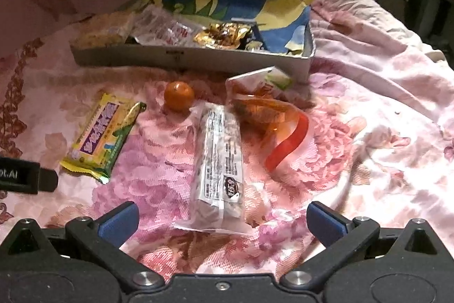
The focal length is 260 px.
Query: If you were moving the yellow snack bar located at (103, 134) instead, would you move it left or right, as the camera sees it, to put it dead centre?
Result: right
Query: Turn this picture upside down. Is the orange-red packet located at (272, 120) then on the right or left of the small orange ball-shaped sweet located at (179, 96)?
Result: left
